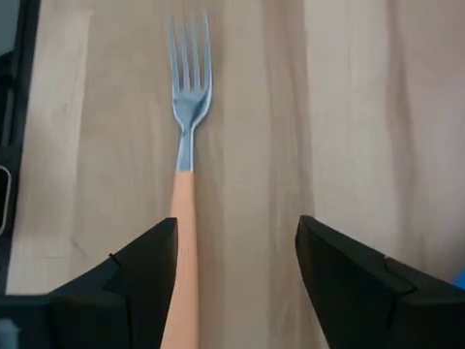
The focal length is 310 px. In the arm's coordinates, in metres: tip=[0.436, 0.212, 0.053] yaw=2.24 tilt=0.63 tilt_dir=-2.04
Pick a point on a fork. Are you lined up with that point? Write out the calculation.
Fork: pixel (186, 145)
Spot straight below the gripper: (257, 232)
Offset right in the picture ≈ -0.038 m
Offset up in the picture ≈ 0.048 m
Picture right, in the arm's axes = (cos(yaw), sin(yaw)) = (cos(2.24), sin(2.24)) = (-0.620, 0.784)
Picture up, in the arm's axes = (-sin(yaw), cos(yaw)) = (-0.784, -0.620)
Move = offset right * picture right + offset up * picture up = -0.038 * (-0.620, 0.784) + 0.048 * (-0.784, -0.620) = (-0.014, -0.060) m
Goal = tip + move = (0.436, 0.212) + (-0.014, -0.060) = (0.422, 0.152) m
Distance to move = sqrt((-0.014)^2 + (-0.060)^2) = 0.062 m
Lined up (within 0.02 m)? 0.062 >= 0.02, so no
